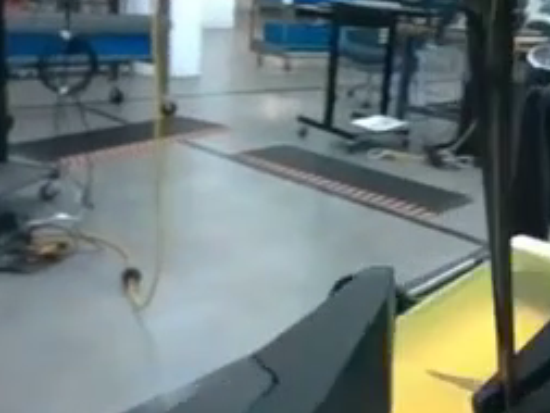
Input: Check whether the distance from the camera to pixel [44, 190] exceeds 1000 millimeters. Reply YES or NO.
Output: YES
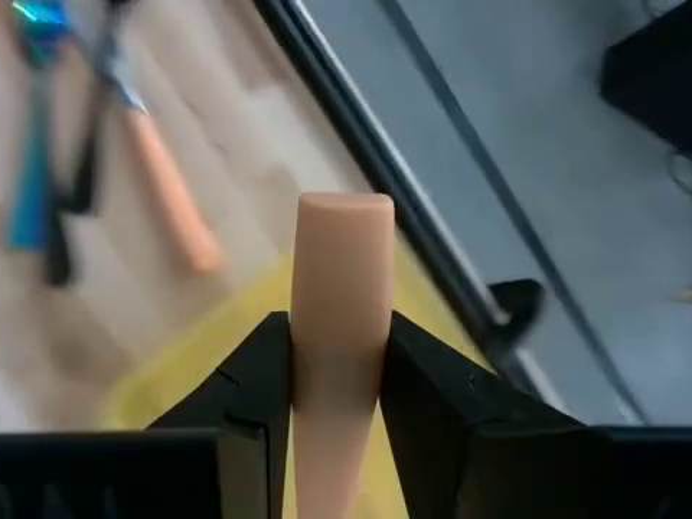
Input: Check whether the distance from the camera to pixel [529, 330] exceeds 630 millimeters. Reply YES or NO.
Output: NO
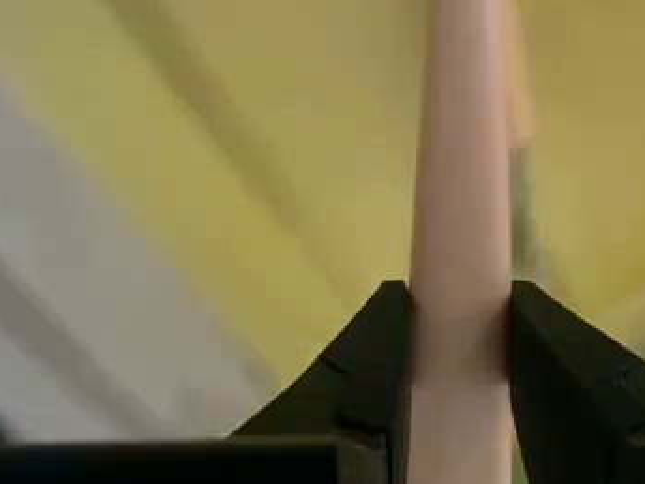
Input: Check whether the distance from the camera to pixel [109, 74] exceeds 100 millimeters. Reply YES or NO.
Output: YES
